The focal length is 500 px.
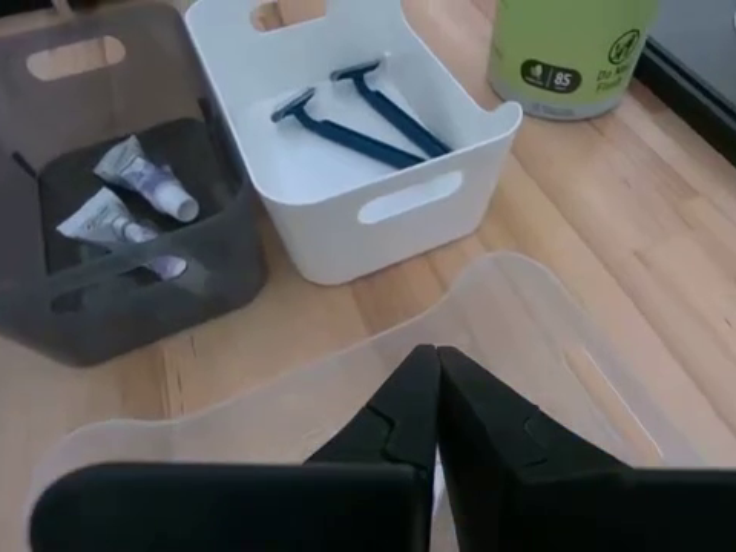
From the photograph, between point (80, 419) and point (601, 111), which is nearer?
point (80, 419)

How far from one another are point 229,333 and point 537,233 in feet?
0.627

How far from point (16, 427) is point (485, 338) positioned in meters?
0.243

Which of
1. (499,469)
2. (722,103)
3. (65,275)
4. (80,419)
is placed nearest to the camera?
(499,469)

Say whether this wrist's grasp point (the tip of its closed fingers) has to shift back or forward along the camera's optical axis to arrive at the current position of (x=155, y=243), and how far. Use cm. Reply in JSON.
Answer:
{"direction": "forward", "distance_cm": 10.6}

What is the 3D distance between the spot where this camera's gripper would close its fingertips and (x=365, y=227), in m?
0.148

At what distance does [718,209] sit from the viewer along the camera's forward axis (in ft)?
0.996

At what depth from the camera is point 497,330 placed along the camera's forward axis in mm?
266

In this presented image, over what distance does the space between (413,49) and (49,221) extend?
0.865ft

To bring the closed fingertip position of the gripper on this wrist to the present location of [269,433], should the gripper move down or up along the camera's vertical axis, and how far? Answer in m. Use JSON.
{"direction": "down", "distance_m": 0.058}

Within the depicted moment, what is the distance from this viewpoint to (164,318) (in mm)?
260

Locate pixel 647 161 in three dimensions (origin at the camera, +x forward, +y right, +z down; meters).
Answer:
(0.329, 0.192, -0.078)

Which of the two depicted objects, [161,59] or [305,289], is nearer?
[305,289]

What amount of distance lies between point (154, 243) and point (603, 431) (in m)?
0.224

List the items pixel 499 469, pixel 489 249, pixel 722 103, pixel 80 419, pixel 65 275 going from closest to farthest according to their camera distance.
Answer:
pixel 499 469
pixel 65 275
pixel 80 419
pixel 489 249
pixel 722 103

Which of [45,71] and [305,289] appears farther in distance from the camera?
[45,71]

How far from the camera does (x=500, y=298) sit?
278 millimetres

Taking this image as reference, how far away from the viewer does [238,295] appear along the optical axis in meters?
0.272

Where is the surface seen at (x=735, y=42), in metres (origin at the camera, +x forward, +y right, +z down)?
(1.771, 1.376, -0.875)

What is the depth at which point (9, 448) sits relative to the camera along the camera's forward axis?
0.250 m

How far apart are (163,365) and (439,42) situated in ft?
1.097

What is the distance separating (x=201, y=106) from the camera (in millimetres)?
364

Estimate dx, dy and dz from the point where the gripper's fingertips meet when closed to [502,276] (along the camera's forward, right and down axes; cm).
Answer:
(17.7, 6.2, -1.9)

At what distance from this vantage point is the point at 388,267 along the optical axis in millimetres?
294

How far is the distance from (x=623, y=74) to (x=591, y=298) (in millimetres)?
169

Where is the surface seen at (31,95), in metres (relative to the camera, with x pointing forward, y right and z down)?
(0.327, -0.213, -0.115)

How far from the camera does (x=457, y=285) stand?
0.284 metres
